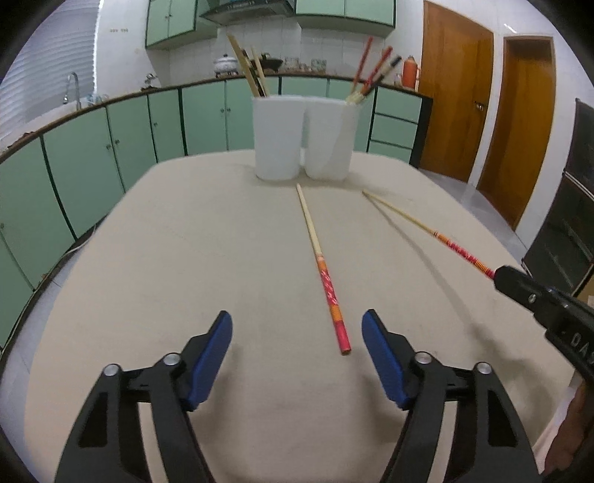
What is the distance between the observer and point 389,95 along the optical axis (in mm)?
1296

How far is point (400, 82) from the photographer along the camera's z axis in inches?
50.88

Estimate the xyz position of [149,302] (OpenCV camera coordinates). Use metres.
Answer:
(-0.118, 0.040, 0.152)

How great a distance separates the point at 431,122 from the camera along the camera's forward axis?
1.734 meters

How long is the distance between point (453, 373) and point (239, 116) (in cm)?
200.4

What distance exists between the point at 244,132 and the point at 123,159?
3.310 ft

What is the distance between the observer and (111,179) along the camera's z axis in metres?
1.040

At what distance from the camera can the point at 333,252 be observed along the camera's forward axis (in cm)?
20.8

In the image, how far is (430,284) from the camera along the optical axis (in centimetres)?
18.1

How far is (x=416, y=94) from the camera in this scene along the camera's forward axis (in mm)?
1232

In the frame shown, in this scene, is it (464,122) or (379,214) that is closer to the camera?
(379,214)

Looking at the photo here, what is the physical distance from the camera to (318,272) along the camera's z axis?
0.617 ft

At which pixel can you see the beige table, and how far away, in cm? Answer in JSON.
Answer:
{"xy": [186, 260], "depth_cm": 19.0}

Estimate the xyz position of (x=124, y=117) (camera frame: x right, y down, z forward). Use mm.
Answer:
(-1141, -894, 976)

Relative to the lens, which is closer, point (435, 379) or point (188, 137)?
point (435, 379)

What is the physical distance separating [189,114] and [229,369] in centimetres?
218.6

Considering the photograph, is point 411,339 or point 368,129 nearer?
point 411,339

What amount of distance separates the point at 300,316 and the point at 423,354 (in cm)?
9.4

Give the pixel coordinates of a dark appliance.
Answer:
[568, 223]
